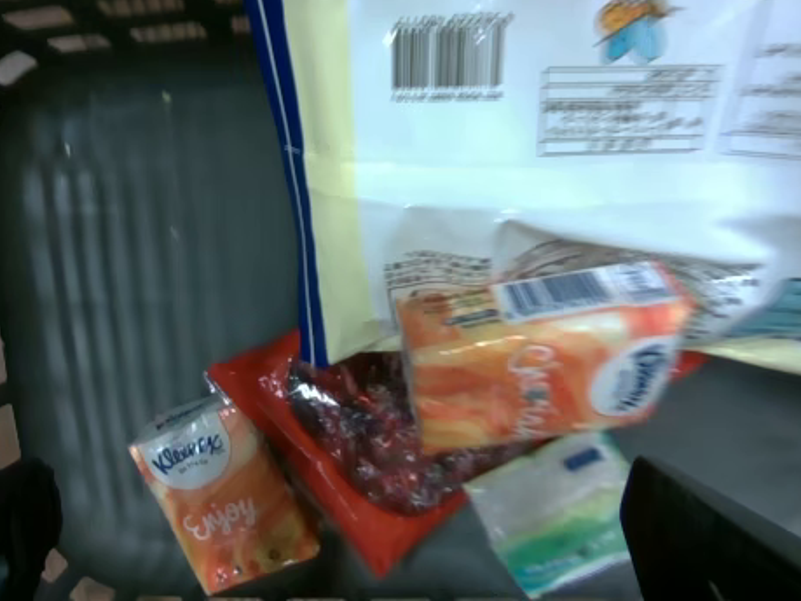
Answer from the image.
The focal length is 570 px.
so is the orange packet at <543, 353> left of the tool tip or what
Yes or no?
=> no
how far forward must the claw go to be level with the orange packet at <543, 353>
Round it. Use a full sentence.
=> In the pointing direction, the distance still to close between the jaws and the orange packet at <543, 353> is 6 cm.
